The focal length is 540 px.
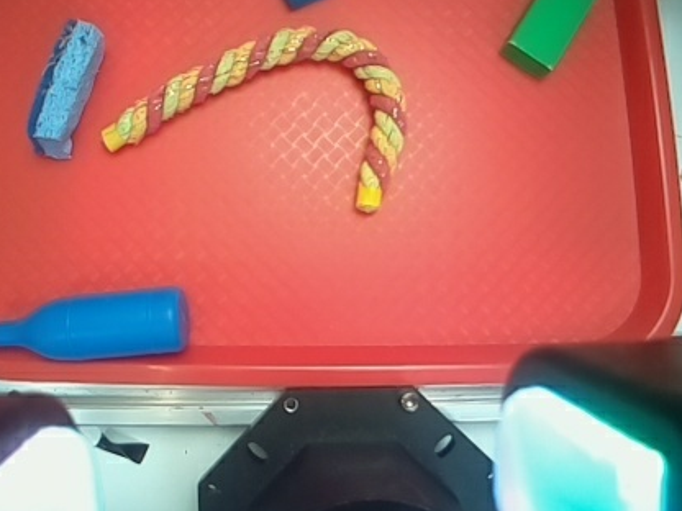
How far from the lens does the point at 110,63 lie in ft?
0.919

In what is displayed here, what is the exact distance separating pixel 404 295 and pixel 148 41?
196mm

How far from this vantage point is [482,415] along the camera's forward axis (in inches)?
11.51

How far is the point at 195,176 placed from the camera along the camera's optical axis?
281 millimetres

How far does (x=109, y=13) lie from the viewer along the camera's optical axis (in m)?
0.281

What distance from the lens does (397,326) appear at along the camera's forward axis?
28.9 centimetres

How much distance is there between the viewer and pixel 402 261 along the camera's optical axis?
0.290 m

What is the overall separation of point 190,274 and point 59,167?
0.092 m

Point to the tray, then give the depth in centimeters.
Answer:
(299, 333), 28.4 centimeters

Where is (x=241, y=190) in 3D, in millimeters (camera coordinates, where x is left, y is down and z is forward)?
(52, -34, 283)

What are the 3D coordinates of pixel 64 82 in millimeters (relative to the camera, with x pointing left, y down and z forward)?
(140, -87, 256)

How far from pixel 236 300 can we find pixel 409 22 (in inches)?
7.09

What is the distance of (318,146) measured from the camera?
287 mm

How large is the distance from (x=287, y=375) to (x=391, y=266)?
0.254ft

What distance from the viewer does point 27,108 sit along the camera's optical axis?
27.5 cm
